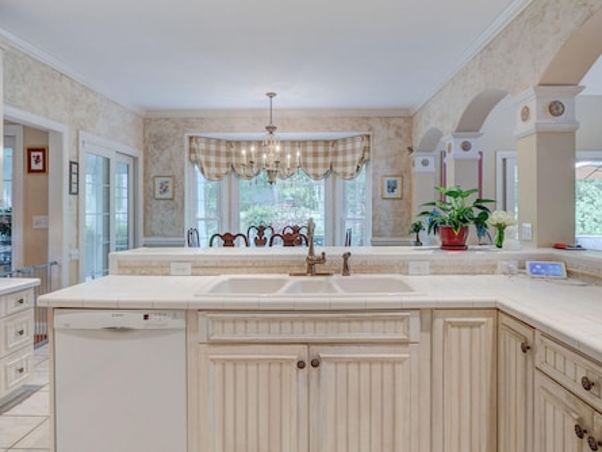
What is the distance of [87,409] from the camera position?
5.95 ft

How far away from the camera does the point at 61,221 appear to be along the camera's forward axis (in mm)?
3911

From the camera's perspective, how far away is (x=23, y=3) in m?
2.74

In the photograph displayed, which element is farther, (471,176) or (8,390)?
(471,176)

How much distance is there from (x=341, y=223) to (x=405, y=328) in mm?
4492

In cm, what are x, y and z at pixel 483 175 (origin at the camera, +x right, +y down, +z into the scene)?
(249, -69, 564)

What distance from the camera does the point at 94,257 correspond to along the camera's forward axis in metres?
4.65

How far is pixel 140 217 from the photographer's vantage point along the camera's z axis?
18.7 feet

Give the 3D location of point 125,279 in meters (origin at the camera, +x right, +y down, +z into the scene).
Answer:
(-0.95, 0.29, 2.32)

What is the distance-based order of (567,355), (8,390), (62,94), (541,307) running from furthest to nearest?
(62,94)
(8,390)
(541,307)
(567,355)

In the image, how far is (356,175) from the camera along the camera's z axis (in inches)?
234

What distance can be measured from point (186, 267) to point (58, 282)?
2150 mm

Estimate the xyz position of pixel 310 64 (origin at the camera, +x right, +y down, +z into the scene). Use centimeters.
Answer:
(9, -148, 383)

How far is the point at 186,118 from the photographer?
19.0 feet

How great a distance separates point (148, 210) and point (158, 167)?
2.01 feet

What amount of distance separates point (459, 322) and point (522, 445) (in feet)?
1.60

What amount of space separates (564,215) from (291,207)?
13.9ft

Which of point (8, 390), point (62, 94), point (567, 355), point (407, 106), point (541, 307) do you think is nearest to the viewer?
point (567, 355)

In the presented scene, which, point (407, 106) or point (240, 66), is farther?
point (407, 106)

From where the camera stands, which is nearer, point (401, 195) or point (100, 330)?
point (100, 330)

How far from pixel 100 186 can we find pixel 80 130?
767 mm

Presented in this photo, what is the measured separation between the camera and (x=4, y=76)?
316 centimetres

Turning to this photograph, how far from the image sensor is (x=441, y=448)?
5.88 feet
